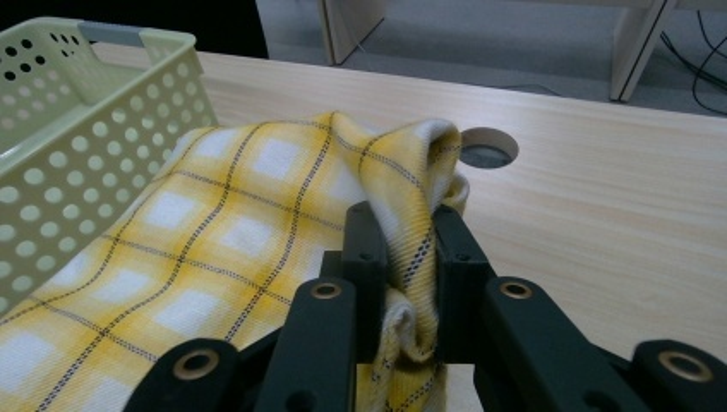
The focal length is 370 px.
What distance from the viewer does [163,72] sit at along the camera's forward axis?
0.853 feet

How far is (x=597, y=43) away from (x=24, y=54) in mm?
2036

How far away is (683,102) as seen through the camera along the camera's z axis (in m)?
1.367

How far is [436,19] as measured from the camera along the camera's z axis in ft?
6.661

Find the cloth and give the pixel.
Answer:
[222,232]

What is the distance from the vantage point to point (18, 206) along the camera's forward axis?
0.667 feet

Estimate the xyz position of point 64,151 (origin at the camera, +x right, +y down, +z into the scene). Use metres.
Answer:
(-0.174, -0.031, 0.216)

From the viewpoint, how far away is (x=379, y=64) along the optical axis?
1755mm

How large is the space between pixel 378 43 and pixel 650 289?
191.2cm

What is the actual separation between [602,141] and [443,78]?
4.729ft

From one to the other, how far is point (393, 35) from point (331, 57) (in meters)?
0.405

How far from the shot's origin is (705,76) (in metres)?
1.444

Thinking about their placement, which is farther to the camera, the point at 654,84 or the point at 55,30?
the point at 654,84

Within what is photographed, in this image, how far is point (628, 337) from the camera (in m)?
0.185

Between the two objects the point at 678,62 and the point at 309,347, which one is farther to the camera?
the point at 678,62

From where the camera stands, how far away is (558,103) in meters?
0.317

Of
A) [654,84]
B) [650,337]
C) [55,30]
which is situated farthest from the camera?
[654,84]

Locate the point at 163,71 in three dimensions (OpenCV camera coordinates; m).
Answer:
(-0.140, -0.094, 0.260)
